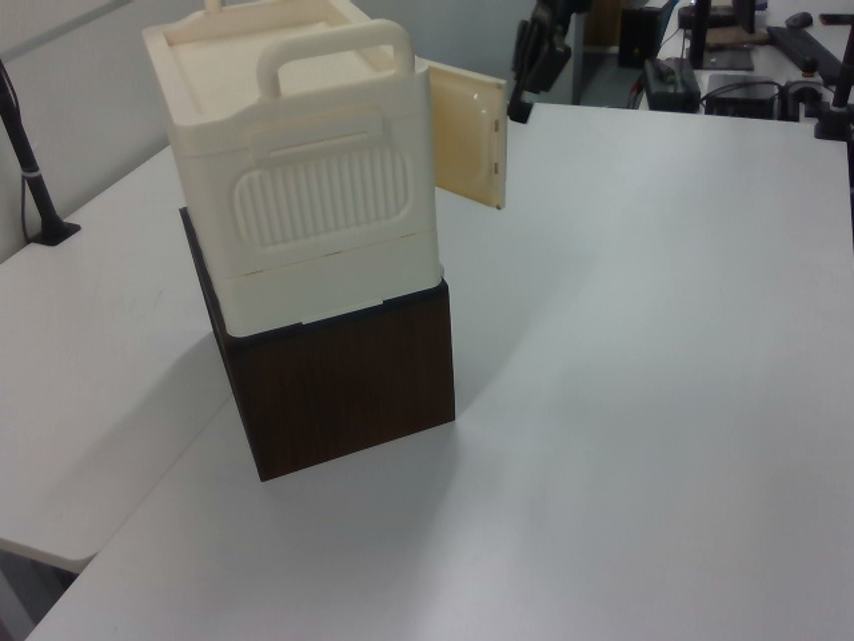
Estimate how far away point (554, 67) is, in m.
0.85
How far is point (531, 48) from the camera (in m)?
0.88
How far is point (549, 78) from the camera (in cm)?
87.4
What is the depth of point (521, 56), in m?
0.91
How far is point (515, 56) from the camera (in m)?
0.94
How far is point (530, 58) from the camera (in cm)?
87.9
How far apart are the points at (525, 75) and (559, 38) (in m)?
0.06
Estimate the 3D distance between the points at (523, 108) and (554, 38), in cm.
8.7
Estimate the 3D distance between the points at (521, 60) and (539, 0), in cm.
8.0
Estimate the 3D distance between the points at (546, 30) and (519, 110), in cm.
9.0
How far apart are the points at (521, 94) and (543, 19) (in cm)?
8.1
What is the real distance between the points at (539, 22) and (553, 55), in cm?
5.4
